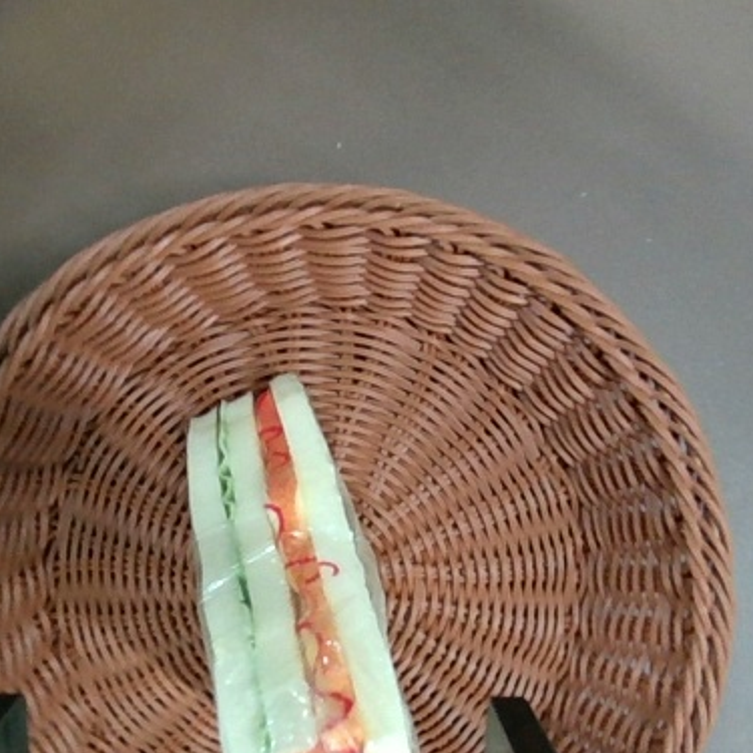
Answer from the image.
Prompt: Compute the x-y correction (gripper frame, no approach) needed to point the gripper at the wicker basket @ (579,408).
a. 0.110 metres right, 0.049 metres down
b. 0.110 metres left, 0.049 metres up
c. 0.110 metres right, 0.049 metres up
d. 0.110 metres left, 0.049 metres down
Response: c

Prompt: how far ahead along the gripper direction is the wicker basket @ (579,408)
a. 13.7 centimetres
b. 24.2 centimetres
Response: a

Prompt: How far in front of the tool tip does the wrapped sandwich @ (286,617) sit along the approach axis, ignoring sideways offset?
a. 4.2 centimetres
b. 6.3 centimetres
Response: b

